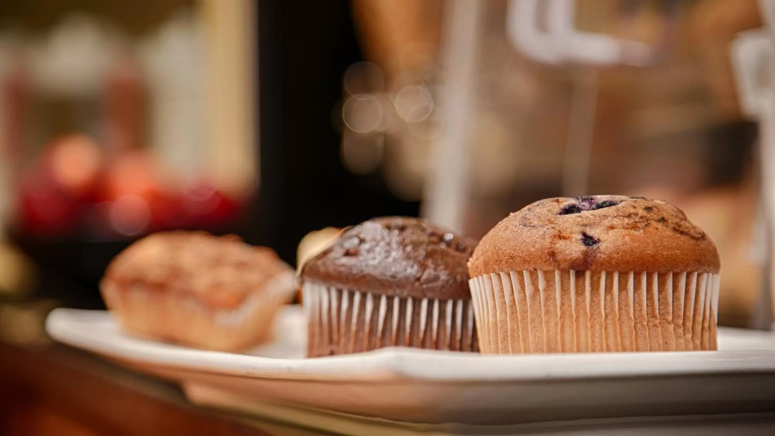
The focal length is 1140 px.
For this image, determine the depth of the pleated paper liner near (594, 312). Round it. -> around 34 cm
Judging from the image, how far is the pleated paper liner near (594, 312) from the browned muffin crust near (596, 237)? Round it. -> around 2 cm
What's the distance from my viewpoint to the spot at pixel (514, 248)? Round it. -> around 35 cm
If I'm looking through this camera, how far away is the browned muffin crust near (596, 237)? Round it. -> around 34 cm
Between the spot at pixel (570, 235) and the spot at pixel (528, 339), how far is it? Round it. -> around 4 cm
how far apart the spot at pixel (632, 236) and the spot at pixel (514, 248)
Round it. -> around 4 cm
